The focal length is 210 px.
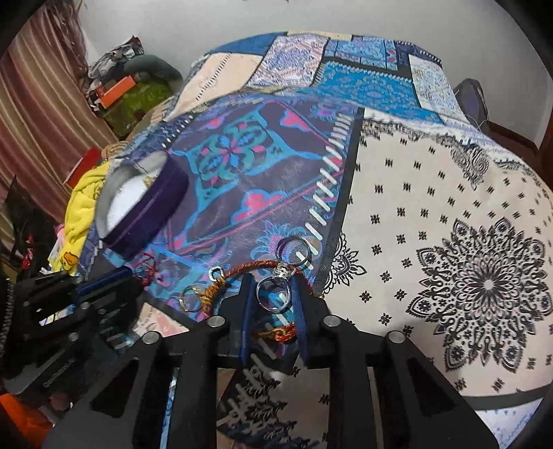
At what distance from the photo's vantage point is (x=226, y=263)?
0.143 meters

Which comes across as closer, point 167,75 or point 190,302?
point 190,302

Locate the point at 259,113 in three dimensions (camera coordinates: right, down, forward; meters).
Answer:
(-0.010, -0.117, 0.195)

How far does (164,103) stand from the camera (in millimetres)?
876

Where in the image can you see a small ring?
(191, 299)

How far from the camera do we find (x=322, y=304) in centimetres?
9.2

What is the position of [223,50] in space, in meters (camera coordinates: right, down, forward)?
(-0.144, -0.554, 0.478)

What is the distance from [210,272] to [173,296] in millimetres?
33

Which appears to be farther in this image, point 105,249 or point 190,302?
point 105,249

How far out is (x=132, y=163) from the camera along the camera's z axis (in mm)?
187

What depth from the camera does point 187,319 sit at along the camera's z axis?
12.3 centimetres

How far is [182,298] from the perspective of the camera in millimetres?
133

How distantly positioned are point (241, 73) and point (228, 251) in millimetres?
527

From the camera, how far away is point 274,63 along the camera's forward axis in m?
0.443

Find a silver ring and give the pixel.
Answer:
[273, 297]

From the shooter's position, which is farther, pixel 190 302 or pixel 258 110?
pixel 258 110

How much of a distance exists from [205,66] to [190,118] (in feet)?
1.287

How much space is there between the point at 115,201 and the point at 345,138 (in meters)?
0.228

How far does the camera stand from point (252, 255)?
0.142 meters
